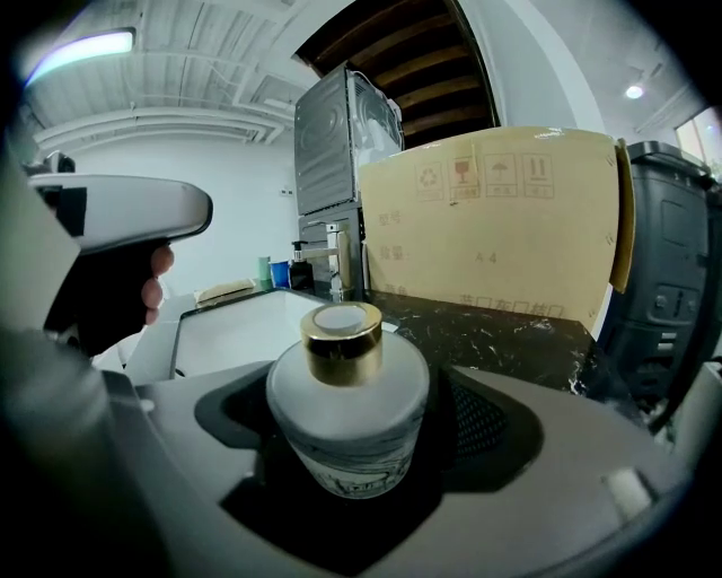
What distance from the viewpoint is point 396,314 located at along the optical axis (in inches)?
11.18

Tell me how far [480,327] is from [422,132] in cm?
200.7

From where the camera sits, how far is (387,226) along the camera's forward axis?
1.171ft

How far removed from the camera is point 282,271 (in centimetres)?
55.6

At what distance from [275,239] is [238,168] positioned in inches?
43.62

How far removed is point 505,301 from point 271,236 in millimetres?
2606

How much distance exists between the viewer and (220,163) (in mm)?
1518

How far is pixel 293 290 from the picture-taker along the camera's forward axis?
0.49m

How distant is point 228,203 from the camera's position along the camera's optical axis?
1723 mm

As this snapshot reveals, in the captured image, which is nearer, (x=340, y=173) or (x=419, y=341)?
(x=419, y=341)

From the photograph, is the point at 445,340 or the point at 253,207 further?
the point at 253,207

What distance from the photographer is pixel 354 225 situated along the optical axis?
28.94 inches

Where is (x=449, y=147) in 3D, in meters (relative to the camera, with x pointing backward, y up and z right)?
(-0.224, 0.229, 0.147)

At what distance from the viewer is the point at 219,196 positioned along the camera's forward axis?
1.62 meters

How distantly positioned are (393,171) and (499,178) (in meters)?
0.19

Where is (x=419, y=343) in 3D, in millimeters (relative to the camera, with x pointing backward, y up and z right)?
(-196, -72, 69)

